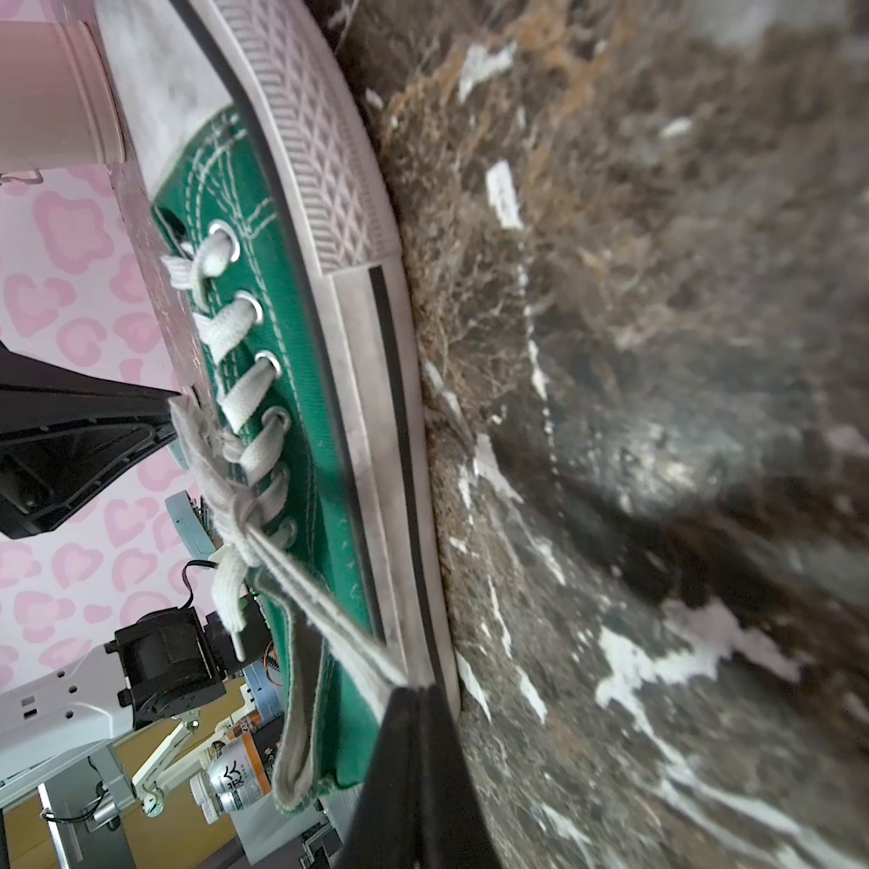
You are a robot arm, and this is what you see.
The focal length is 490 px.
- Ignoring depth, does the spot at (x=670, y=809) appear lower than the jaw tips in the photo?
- yes
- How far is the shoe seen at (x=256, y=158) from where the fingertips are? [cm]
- 11.3 centimeters
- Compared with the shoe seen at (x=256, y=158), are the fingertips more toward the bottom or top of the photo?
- bottom
